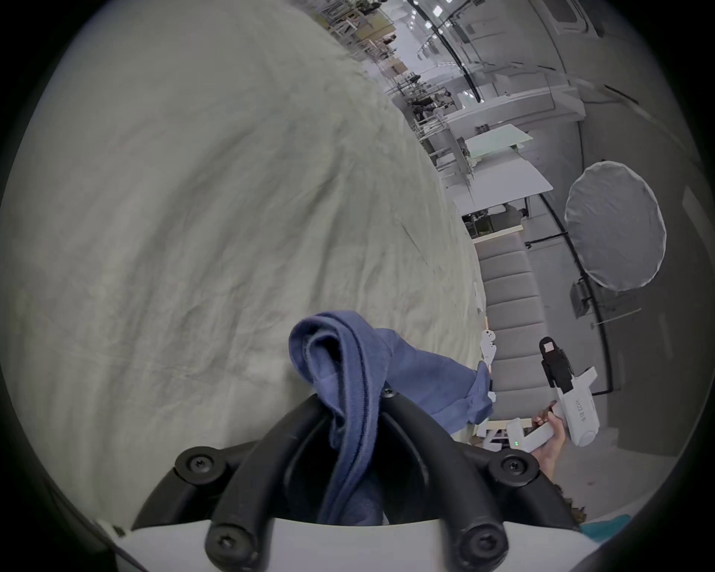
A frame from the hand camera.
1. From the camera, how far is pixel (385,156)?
40.4 cm
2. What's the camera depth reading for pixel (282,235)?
16.7 cm
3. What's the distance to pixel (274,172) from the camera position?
16.9 cm
